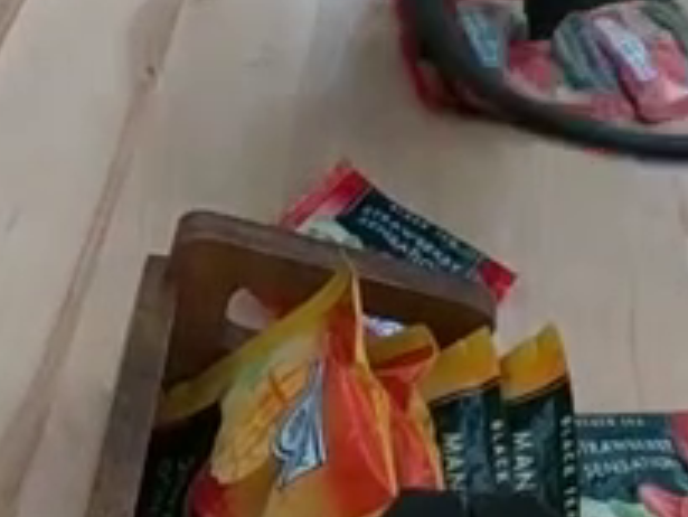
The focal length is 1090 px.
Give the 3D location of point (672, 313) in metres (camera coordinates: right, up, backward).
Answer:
(0.105, -0.018, -0.347)

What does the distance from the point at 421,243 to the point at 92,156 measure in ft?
0.324

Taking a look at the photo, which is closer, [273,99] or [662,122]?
[273,99]

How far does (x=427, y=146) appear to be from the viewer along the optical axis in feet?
1.202

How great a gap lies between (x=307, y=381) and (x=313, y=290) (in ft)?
0.071

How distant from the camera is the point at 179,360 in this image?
0.233 metres

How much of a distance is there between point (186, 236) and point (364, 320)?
3.9cm

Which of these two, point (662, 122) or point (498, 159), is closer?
point (498, 159)

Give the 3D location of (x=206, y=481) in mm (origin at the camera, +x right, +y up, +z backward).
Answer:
(-27, -43, -209)

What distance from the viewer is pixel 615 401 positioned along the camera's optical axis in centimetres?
31.3

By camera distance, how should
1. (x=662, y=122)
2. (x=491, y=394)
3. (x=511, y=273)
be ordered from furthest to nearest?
(x=662, y=122), (x=511, y=273), (x=491, y=394)

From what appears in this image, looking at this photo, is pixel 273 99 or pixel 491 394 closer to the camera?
pixel 491 394

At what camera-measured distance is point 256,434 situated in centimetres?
20.7

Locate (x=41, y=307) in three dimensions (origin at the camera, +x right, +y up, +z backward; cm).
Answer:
(-7.5, -1.2, -27.2)

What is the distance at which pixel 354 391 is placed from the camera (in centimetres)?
19.7

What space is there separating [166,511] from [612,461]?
0.436 ft

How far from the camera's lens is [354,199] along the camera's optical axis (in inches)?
13.02

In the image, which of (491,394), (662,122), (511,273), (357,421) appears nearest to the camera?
(357,421)

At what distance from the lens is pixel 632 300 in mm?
347

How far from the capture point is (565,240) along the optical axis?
1.169 ft

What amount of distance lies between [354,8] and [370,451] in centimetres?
25.7

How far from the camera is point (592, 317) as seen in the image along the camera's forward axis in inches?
13.16

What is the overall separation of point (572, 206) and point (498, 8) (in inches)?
4.00
